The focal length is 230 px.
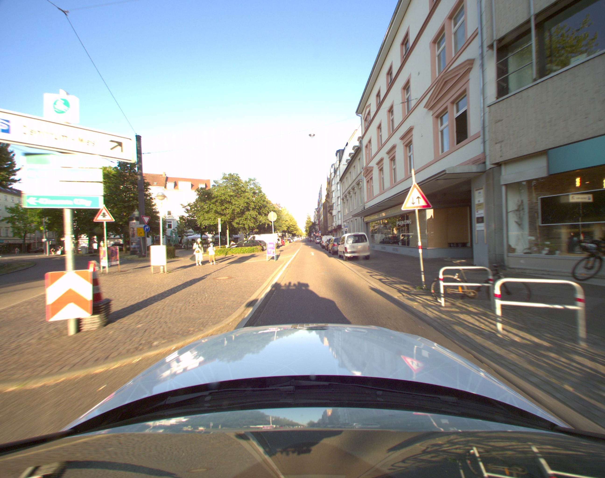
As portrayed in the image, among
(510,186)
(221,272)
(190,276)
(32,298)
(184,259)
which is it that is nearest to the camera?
(32,298)

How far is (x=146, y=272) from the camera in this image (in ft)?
36.2

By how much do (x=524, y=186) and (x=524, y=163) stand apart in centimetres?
90

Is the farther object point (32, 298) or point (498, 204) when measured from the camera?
point (498, 204)

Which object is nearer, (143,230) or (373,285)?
(373,285)

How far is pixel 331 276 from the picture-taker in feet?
29.5

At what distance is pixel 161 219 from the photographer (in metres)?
10.4

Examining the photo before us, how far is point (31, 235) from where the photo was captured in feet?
251

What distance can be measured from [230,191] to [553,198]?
25.6 m

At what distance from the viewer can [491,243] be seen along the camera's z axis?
8250 mm

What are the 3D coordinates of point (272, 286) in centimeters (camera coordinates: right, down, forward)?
(-110, 157, 730)

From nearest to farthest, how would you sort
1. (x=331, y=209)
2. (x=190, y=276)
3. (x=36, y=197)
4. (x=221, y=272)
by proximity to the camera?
(x=36, y=197)
(x=190, y=276)
(x=221, y=272)
(x=331, y=209)

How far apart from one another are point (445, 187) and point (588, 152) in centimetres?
508

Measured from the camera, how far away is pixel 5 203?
6743cm

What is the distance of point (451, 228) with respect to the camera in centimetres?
1235

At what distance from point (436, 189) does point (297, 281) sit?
862cm

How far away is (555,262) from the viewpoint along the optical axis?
658 cm

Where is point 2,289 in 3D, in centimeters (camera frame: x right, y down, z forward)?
(-1120, 188, 834)

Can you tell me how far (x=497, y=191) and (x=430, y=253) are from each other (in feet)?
17.2

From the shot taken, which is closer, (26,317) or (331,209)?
(26,317)

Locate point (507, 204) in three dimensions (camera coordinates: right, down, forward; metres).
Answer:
(6.79, -1.13, 7.67)

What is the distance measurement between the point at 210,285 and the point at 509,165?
1062 cm

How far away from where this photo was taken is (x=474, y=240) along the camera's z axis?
356 inches
